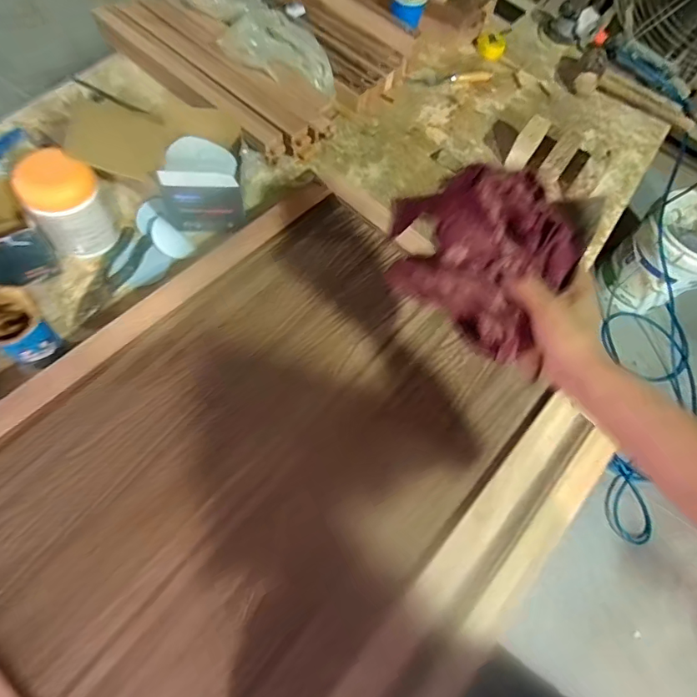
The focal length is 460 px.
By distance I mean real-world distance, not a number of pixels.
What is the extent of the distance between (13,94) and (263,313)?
2325mm

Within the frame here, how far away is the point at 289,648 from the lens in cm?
56.5

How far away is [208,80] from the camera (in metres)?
0.95

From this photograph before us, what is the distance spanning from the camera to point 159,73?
96.4 cm

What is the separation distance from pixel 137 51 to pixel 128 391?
2.430ft

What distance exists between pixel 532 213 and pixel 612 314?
1517 millimetres

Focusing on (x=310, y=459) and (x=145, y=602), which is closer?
(x=145, y=602)

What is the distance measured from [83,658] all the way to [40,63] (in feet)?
8.63

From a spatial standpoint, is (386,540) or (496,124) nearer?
(386,540)

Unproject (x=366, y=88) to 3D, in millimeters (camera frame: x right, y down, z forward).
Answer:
(39, -573, 1030)

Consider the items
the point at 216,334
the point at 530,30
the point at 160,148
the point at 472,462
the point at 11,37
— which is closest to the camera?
the point at 472,462

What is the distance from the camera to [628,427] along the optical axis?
1.377ft

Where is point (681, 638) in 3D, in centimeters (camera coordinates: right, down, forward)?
(94.2, 82.2, 130.6)

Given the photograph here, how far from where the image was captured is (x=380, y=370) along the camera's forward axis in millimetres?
701

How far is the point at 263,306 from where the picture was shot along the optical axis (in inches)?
29.58

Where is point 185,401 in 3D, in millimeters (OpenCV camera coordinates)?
(-235, 78, 672)

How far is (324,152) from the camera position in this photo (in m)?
0.97

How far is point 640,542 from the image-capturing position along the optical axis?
1.37 m

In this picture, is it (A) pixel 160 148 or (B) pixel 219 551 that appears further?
(A) pixel 160 148

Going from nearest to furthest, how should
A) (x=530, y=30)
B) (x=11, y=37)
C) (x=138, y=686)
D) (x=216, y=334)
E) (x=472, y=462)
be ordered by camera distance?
(x=138, y=686) → (x=472, y=462) → (x=216, y=334) → (x=530, y=30) → (x=11, y=37)

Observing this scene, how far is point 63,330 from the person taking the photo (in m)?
0.75

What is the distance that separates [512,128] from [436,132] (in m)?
0.19

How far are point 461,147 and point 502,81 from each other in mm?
259
